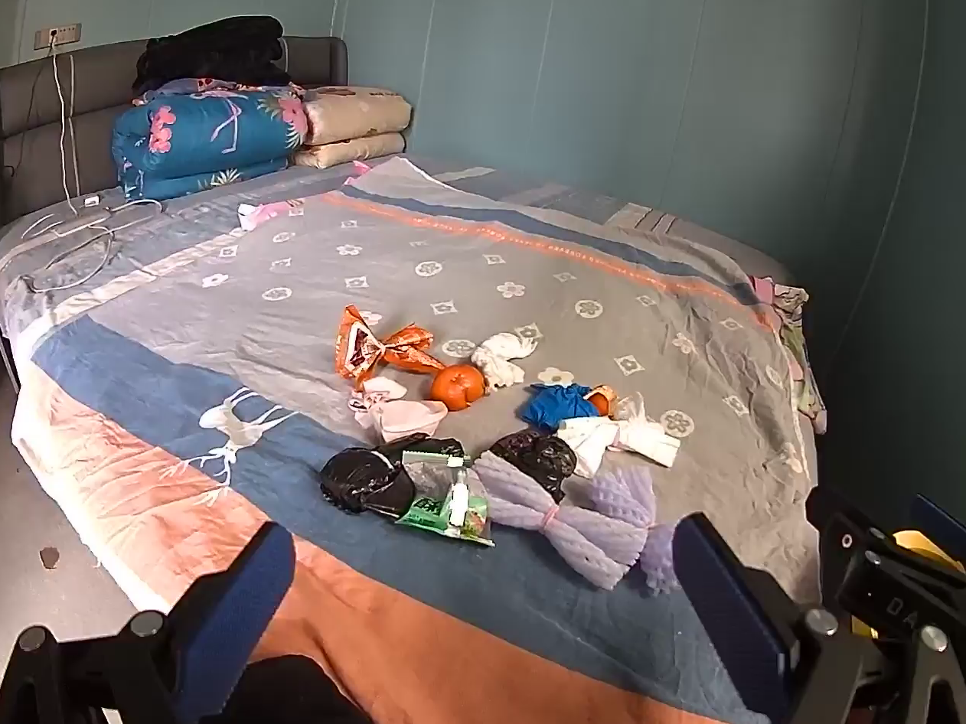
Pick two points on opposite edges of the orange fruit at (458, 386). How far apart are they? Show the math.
Actual size ≈ 5.2 cm
Edges: (436, 373), (479, 398)
Apparent size = √((479 − 436)² + (398 − 373)²) = 50 px
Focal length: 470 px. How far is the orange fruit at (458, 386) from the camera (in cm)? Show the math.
Distance = focal length × actual size / apparent size = 470 × 5.2 / 50 = 48.9 cm
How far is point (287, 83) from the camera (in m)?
1.346
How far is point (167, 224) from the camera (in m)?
0.970
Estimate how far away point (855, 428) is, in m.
1.080
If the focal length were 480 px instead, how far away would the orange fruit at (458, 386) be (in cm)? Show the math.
Distance = focal length × actual size / apparent size = 480 × 5.2 / 50 = 49.9 cm
